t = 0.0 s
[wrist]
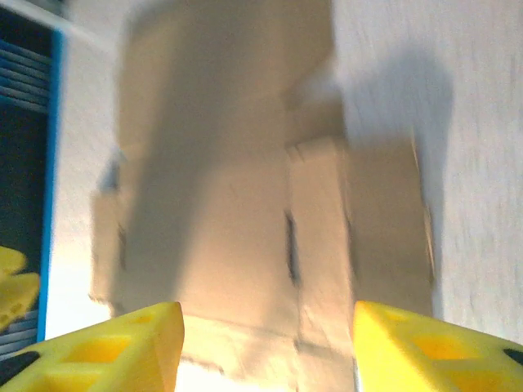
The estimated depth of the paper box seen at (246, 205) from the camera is 12 inches.
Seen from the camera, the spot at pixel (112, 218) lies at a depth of 19 inches.
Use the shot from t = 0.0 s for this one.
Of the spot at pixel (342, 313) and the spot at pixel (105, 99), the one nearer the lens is the spot at pixel (342, 313).
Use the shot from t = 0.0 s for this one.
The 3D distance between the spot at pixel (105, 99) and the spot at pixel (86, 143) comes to 3 inches.
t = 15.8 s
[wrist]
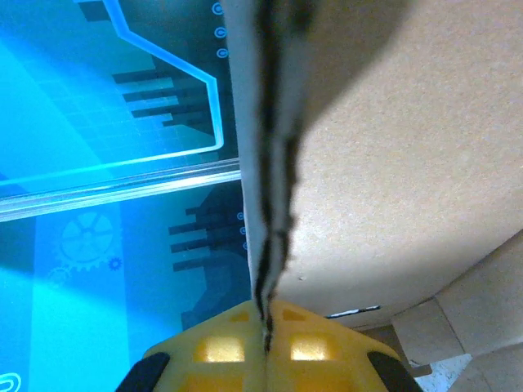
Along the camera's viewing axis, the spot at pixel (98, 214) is 29 inches out.
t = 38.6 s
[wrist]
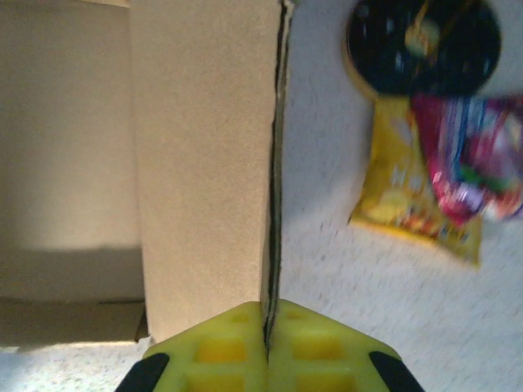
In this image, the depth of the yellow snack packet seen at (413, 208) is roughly 11 inches.
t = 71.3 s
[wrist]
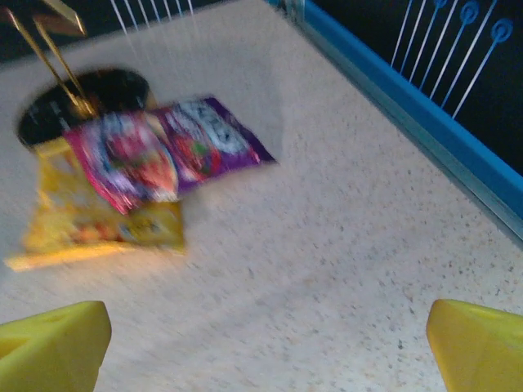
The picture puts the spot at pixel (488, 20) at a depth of 11 inches.
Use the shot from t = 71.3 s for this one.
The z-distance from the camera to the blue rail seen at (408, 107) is 15 inches.
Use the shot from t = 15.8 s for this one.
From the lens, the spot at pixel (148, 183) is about 29 inches away.
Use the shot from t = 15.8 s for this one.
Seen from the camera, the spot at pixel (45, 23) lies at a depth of 15 inches.
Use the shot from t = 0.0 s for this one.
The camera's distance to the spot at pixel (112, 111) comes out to 19 inches.
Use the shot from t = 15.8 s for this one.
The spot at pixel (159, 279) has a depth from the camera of 27 inches.
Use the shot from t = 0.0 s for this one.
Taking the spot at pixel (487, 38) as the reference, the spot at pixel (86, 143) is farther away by 13 inches.
